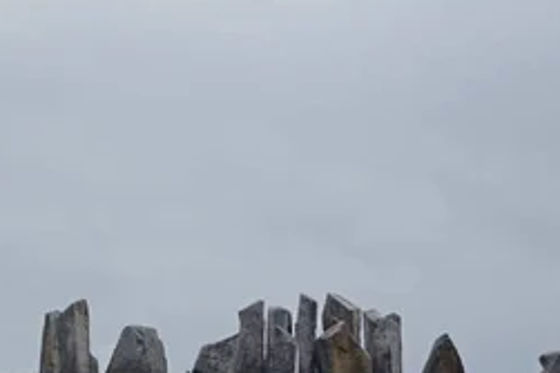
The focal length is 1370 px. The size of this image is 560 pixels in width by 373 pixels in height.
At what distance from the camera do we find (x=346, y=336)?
131 feet

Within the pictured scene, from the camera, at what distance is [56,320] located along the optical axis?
40.0 m

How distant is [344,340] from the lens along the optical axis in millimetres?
39747

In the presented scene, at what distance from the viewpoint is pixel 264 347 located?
134 feet

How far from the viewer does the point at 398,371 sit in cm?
4219

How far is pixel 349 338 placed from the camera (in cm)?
3987

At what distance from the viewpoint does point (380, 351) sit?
1658 inches

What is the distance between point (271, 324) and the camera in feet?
136

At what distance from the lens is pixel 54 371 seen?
39.5 metres

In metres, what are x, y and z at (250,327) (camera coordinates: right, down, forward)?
(-0.87, 4.20, 40.82)
